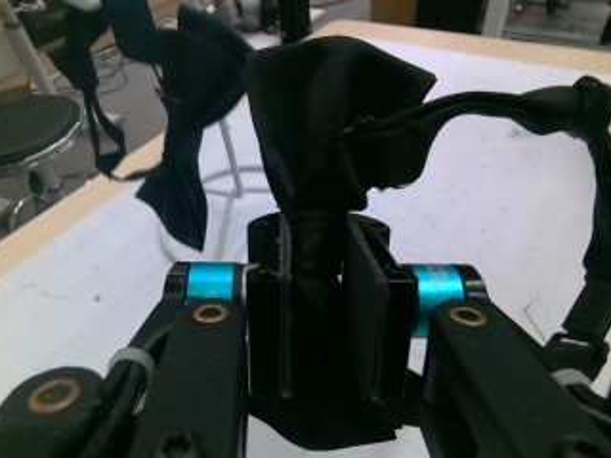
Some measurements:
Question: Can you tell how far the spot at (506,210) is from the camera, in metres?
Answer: Depth: 0.343 metres.

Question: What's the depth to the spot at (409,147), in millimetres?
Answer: 87 millimetres from the camera.

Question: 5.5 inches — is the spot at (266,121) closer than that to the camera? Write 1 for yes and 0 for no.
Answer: 1

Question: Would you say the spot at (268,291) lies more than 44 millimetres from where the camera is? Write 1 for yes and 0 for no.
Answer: 1

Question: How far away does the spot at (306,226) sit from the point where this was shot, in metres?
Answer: Looks like 0.092 metres.

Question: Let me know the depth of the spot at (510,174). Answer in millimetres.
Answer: 375 millimetres or so.

